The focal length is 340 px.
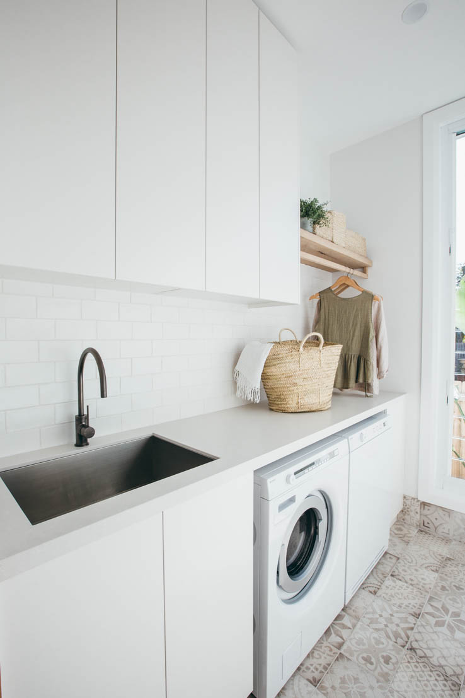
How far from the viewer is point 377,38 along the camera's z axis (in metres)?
1.69

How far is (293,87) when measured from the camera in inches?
69.1

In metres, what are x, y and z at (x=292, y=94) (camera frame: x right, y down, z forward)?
(0.30, -1.30, 1.75)

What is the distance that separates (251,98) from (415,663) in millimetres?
2449

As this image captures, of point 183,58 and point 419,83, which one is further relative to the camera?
point 419,83

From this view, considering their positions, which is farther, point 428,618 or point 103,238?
point 428,618

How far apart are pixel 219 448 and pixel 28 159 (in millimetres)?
1032

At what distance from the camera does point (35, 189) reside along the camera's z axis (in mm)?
887

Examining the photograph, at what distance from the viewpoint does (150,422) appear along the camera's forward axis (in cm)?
155

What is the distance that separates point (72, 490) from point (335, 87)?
2.49 metres

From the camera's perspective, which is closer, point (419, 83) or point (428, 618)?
point (428, 618)

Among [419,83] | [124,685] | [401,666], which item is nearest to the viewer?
[124,685]

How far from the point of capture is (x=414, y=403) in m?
2.36

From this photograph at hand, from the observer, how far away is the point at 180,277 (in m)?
1.25

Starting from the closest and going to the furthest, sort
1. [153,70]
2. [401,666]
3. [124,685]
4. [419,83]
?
[124,685], [153,70], [401,666], [419,83]

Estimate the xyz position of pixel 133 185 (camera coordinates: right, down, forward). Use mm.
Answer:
(-314, -522, 1095)

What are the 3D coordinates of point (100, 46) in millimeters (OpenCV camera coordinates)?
(-386, -885, 1005)

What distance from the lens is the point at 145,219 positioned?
44.4 inches

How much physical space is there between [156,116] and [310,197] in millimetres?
1677

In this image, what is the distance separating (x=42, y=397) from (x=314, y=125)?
7.99 feet

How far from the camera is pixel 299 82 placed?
6.54 feet

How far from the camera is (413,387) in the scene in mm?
2363

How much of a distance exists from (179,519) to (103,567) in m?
0.21
